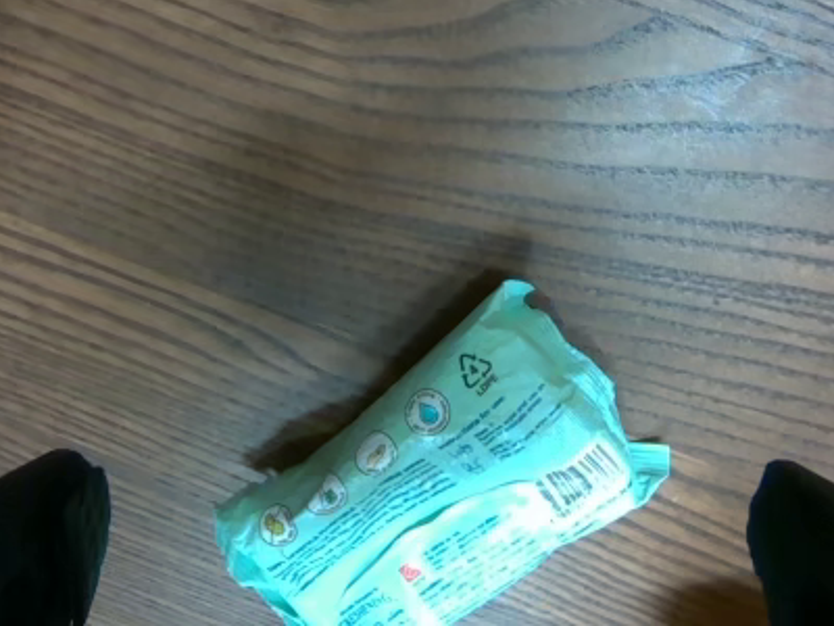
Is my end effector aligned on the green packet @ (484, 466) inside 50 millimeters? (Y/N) N
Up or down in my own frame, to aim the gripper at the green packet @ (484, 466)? down
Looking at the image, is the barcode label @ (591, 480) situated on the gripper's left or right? right
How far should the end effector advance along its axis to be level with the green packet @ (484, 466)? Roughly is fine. 0.08 meters
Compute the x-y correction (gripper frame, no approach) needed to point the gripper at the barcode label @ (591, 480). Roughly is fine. right 0.05 meters and down 0.07 meters
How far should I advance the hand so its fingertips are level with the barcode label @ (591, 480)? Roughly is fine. 0.08 meters
